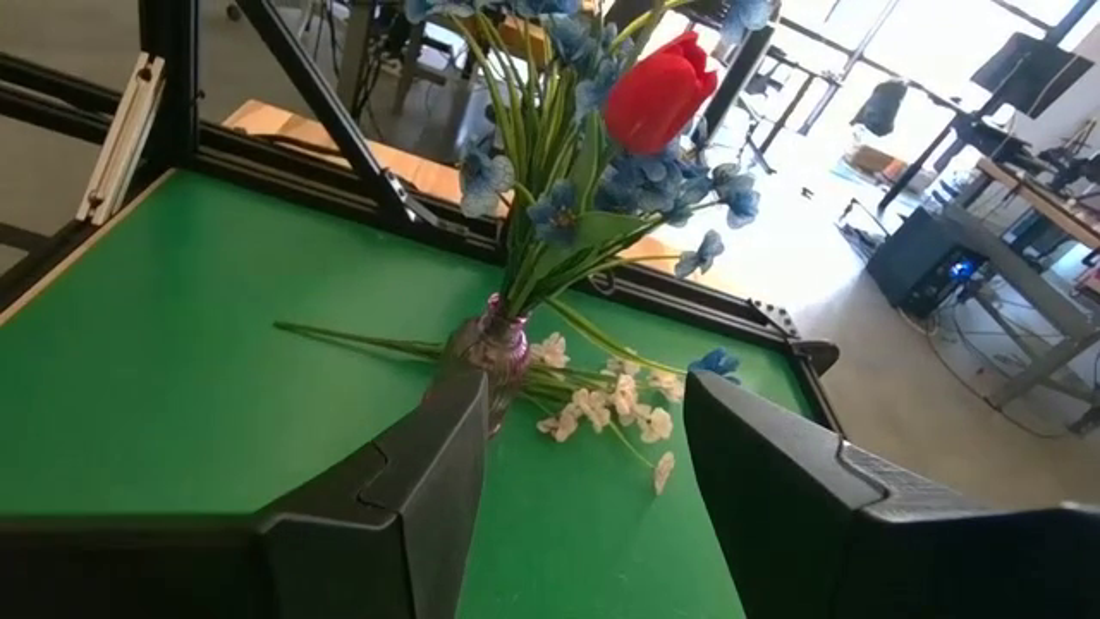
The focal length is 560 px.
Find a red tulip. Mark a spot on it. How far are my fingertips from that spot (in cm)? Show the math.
Where the fingertips would meet: at (601, 398), depth ≈ 10.9 cm
Red tulip: at (659, 95), depth ≈ 20.9 cm
Forward = object depth - fingertip depth = 20.9 - 10.9 = 10.0 cm
Right of the fingertips ≈ 3.2 cm
Down from the fingertips ≈ -9.7 cm
Total distance = sqrt(forward^2 + right^2 + down^2) = sqrt(10.0^2 + 3.2^2 + (-9.7)^2) = 14.3 cm
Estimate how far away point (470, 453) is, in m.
0.086
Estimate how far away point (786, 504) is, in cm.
7.1
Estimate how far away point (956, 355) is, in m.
3.035
